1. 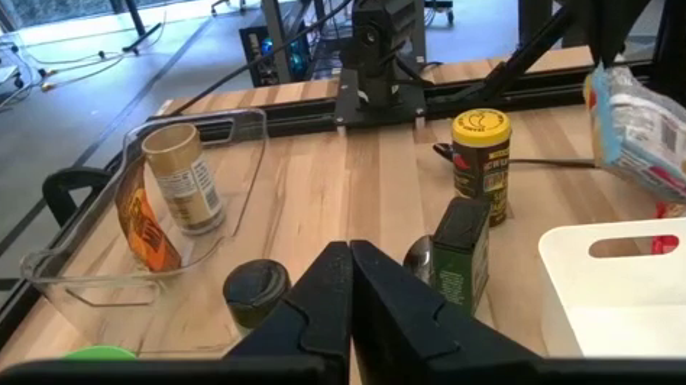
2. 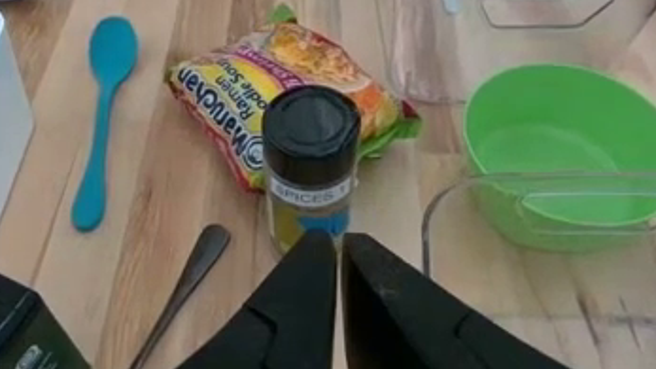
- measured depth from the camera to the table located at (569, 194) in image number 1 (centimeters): 49
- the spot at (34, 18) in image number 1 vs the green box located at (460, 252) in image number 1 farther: spot at (34, 18) in image number 1
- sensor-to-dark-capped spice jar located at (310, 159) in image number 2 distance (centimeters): 26
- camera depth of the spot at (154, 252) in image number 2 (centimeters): 35
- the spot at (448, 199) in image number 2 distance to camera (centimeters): 38
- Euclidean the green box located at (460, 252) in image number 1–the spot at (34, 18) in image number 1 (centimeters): 545
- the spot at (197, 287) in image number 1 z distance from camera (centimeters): 46
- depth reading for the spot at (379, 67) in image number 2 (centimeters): 45
